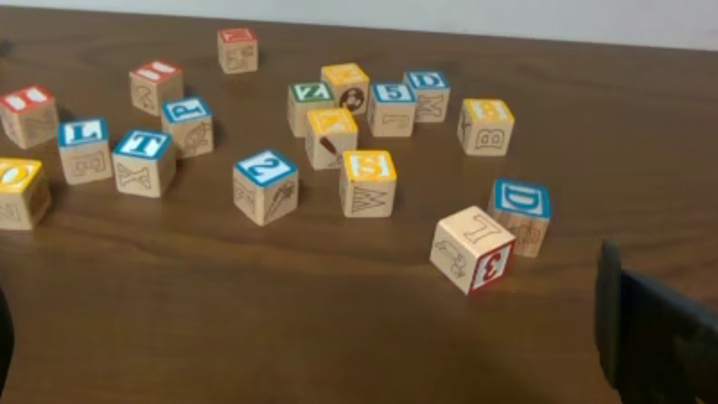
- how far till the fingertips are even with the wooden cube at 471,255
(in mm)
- 173 mm.
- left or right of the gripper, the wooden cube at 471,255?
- Right.
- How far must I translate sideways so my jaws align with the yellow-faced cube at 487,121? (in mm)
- Right 128 mm.
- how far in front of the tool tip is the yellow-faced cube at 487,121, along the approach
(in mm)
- 298 mm.
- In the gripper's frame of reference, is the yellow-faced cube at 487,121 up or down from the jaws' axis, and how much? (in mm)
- Down 98 mm.
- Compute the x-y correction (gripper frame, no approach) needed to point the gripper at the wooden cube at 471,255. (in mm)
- Right 87 mm and down 118 mm.
